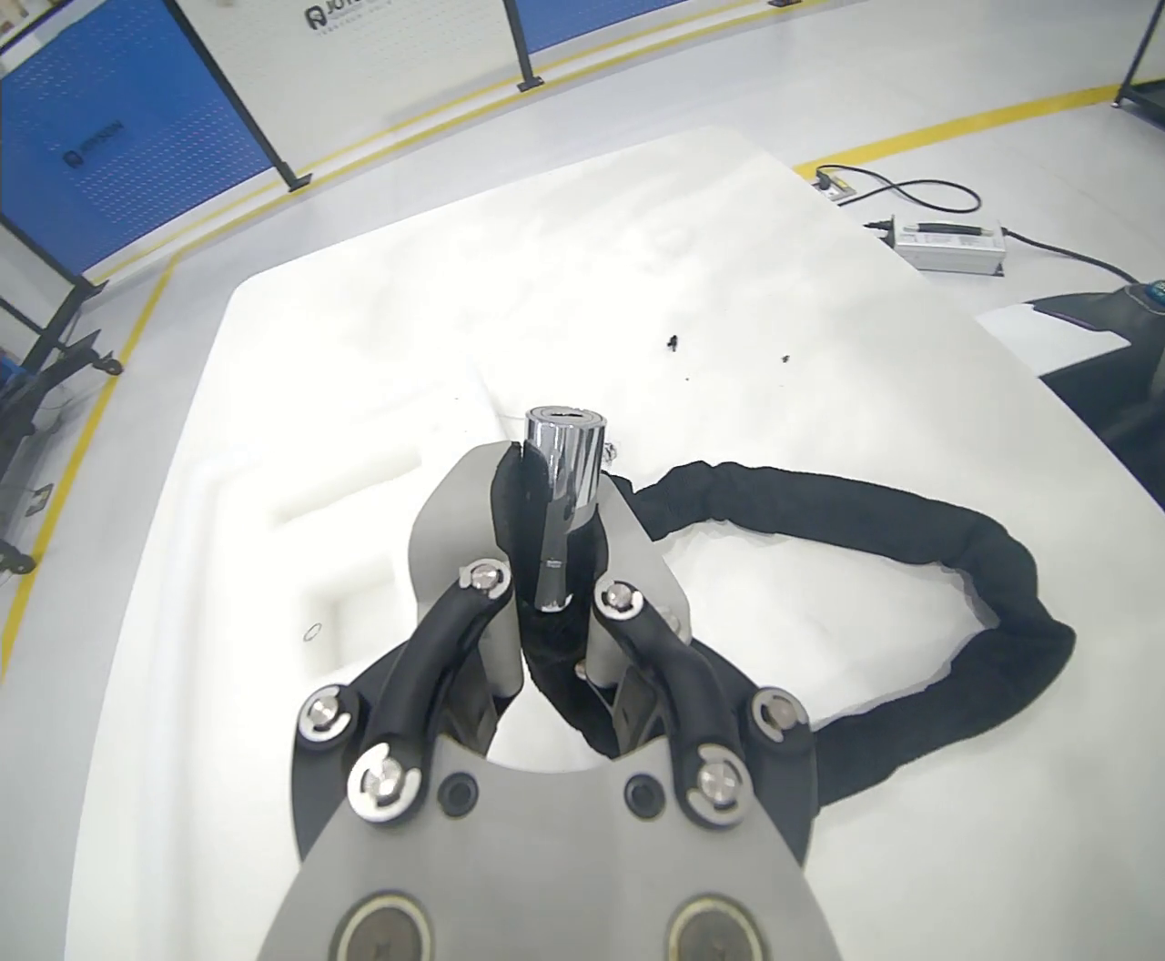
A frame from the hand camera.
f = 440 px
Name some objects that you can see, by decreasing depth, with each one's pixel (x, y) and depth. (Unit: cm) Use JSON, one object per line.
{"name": "blue partition panel", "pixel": [545, 24], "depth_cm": 212.0}
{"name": "white partition panel", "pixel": [322, 77], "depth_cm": 208.0}
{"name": "silver power adapter", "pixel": [947, 247], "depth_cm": 96.9}

